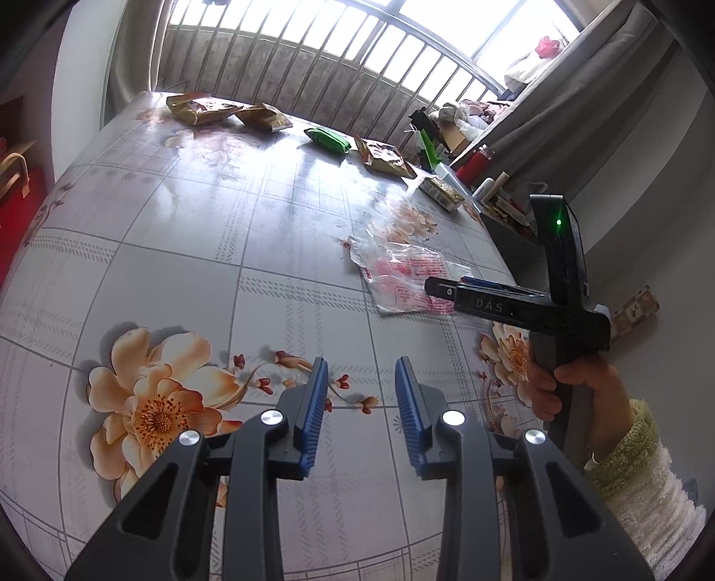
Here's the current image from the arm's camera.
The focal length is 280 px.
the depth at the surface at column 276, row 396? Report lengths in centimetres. Somewhere near 14.3cm.
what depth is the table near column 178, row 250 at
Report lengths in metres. Around 0.162m.
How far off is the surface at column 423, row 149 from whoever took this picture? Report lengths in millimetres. That's 1214mm.
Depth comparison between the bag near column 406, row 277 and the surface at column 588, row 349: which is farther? I'd go with the bag near column 406, row 277.
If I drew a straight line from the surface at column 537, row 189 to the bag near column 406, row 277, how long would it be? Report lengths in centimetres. ~114.8cm
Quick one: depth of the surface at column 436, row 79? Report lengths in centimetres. Around 141.1cm.
